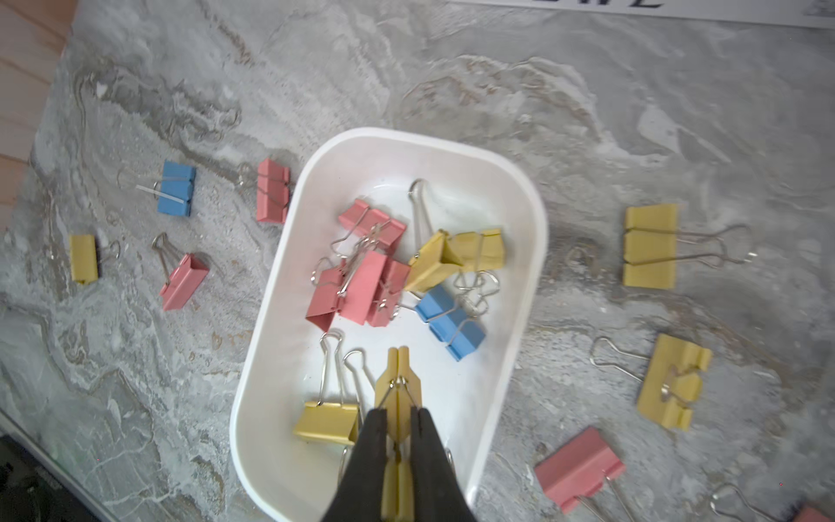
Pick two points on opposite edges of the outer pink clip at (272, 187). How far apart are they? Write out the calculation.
Real span ≈ 5.2 cm
Endpoints: (271, 222), (274, 162)
Apparent span = √((274 - 271)² + (222 - 162)²) = 60 px
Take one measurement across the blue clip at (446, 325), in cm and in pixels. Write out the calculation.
Real span ≈ 2.8 cm
Endpoints: (435, 335), (464, 310)
Apparent span = √((464 - 435)² + (335 - 310)²) = 38 px
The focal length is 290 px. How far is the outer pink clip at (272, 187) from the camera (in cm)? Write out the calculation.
Distance from the camera = focal length · real span / apparent span = 290 · 5.2 / 60 = 25.1 cm
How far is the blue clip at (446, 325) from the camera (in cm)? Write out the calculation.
Distance from the camera = focal length · real span / apparent span = 290 · 2.8 / 38 = 21.4 cm
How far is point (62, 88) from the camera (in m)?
0.391
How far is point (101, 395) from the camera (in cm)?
32.4
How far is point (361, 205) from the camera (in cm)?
24.7
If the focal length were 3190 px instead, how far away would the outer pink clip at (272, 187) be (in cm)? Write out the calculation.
Distance from the camera = focal length · real span / apparent span = 3190 · 5.2 / 60 = 276.5 cm
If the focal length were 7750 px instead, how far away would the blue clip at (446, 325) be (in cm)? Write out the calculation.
Distance from the camera = focal length · real span / apparent span = 7750 · 2.8 / 38 = 571.1 cm
